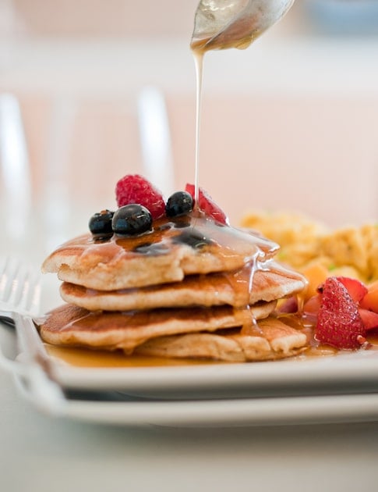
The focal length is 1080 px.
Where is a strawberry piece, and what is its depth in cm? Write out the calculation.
Location: (339, 317)
Endpoints: (330, 277), (346, 348)
Span in pixels = sqrt((346 - 330)**2 + (348 - 277)**2) = 73 px
Actual span ~ 2.7 cm
Depth = focal length * actual span / span in pixels = 1080 * 2.7 / 73 = 39.9 cm
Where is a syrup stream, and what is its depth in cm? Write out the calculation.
Location: (199, 101)
Endpoints: (197, 203), (199, 50)
Span in pixels = sqrt((199 - 197)**2 + (203 - 50)**2) = 153 px
Actual span ~ 5.9 cm
Depth = focal length * actual span / span in pixels = 1080 * 5.9 / 153 = 41.6 cm
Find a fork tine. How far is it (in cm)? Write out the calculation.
Location: (17, 285)
Endpoints: (14, 305), (20, 263)
Span in pixels = sqrt((20 - 14)**2 + (305 - 263)**2) = 42 px
Actual span ~ 1.8 cm
Depth = focal length * actual span / span in pixels = 1080 * 1.8 / 42 = 46.3 cm
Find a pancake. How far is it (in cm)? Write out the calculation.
Location: (193, 290)
Endpoints: (65, 300), (303, 281)
Span in pixels = sqrt((303 - 65)**2 + (300 - 281)**2) = 239 px
Actual span ~ 8.2 cm
Depth = focal length * actual span / span in pixels = 1080 * 8.2 / 239 = 37.1 cm
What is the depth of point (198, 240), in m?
0.38
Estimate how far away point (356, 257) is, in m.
0.56
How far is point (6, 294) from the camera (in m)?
0.44
